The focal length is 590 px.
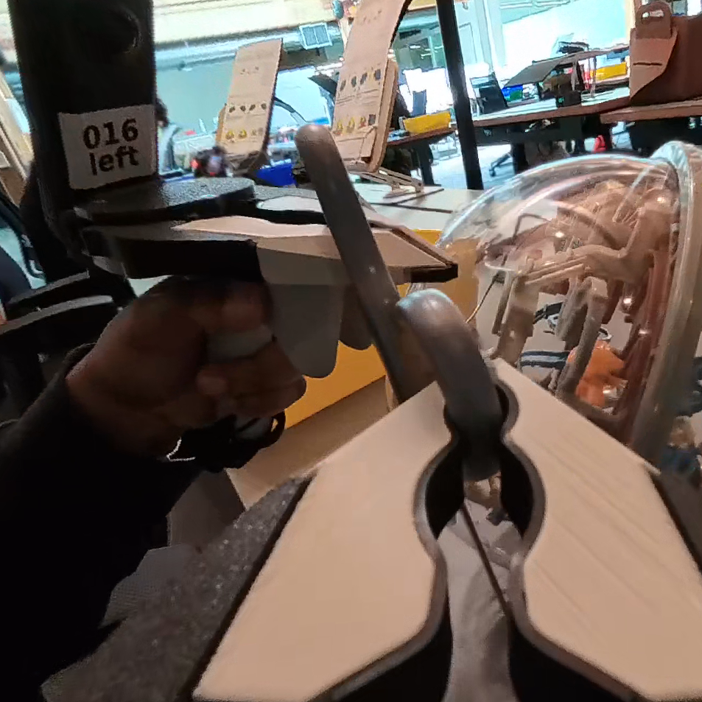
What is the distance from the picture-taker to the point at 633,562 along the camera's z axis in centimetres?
7.1

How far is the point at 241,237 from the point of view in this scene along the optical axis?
224 mm

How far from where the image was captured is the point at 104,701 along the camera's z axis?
6.7cm

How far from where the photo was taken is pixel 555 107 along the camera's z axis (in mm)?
2535

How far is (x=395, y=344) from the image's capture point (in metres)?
0.158

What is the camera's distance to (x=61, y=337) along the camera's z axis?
113.9 centimetres

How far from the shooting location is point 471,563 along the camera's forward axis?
0.321 m

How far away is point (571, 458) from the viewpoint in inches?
3.66

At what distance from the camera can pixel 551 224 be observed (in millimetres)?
207
